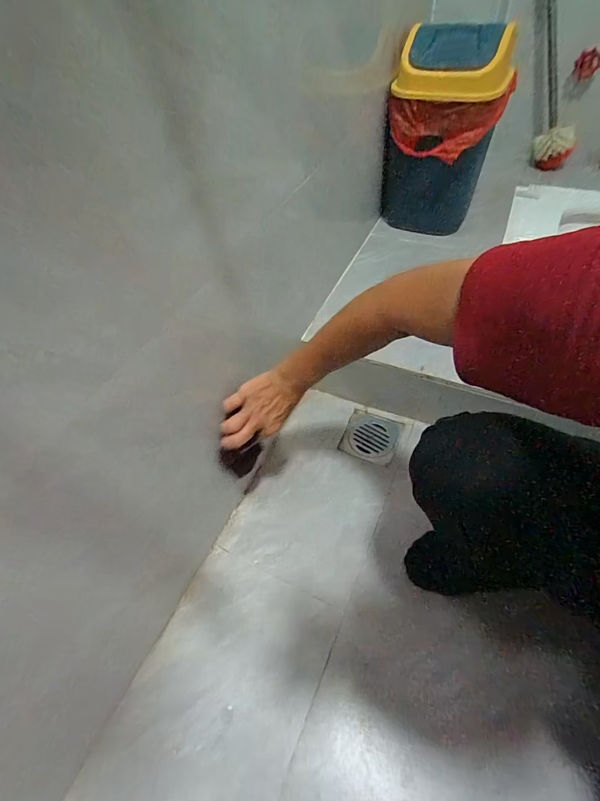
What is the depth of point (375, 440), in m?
0.713
